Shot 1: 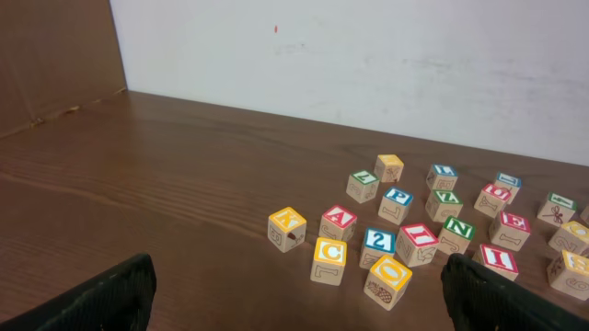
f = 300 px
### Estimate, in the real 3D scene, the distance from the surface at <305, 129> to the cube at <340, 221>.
around 298 millimetres

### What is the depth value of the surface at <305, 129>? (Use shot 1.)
around 587 millimetres

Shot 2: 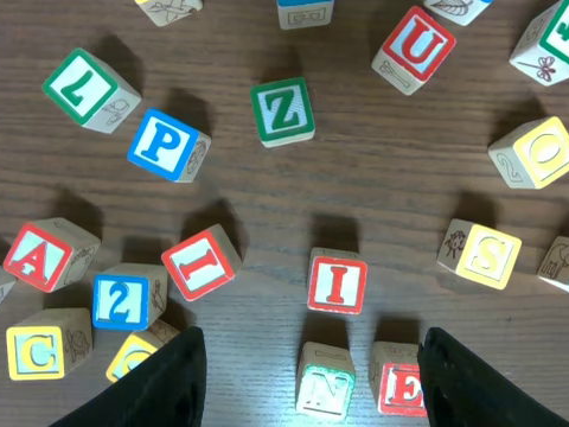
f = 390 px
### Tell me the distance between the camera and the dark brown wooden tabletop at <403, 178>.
around 232 millimetres

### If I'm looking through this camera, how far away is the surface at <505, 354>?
around 238 millimetres

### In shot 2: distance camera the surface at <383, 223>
around 235 millimetres

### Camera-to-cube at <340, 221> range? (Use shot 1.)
around 321 millimetres

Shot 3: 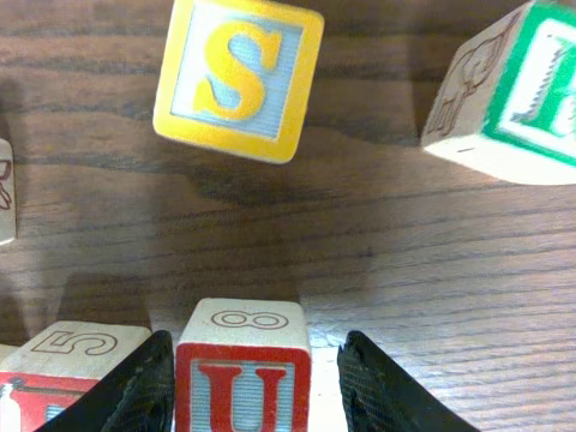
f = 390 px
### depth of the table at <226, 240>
around 111 millimetres

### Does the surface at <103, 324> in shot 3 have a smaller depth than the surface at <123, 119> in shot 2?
yes

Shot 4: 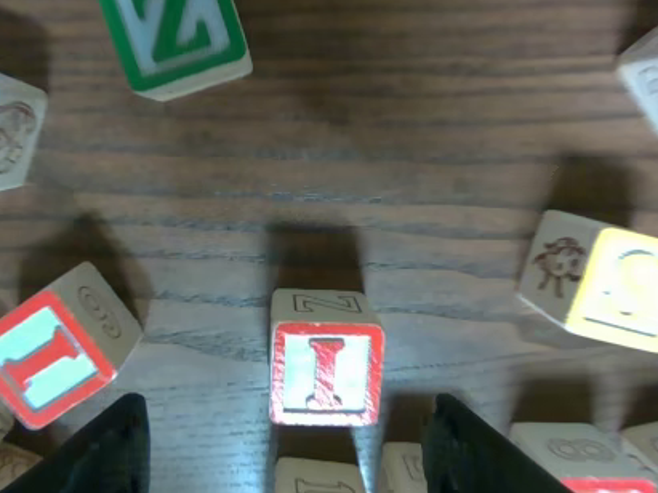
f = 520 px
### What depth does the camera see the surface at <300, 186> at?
around 159 millimetres

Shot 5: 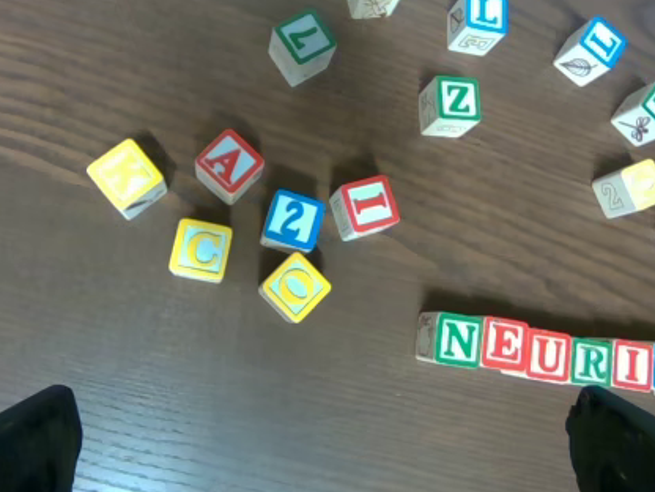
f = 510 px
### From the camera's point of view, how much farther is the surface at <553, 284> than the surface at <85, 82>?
around 50 millimetres

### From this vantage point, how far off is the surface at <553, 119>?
around 379 millimetres

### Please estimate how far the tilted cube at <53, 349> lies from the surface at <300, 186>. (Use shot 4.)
around 83 millimetres

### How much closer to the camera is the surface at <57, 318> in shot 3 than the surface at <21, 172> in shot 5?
183 millimetres

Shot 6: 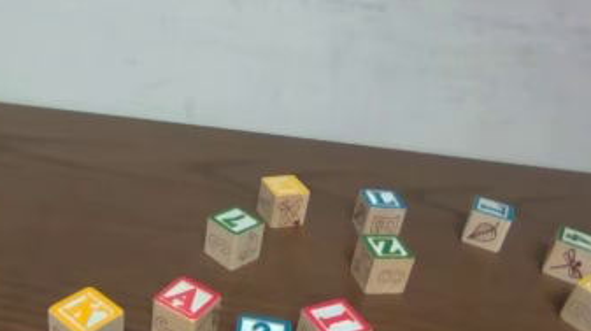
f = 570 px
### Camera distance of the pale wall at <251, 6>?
around 573 millimetres

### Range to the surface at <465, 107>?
around 636 millimetres

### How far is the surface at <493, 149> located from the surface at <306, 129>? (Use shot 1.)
around 366 millimetres

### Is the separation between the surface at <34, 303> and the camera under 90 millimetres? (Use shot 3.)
no

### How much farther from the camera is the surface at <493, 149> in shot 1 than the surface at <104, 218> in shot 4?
423 millimetres

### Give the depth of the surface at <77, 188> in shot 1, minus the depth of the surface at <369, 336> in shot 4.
233 millimetres

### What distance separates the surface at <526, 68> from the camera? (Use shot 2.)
around 219 millimetres

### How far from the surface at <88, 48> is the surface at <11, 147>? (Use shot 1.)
around 243 millimetres

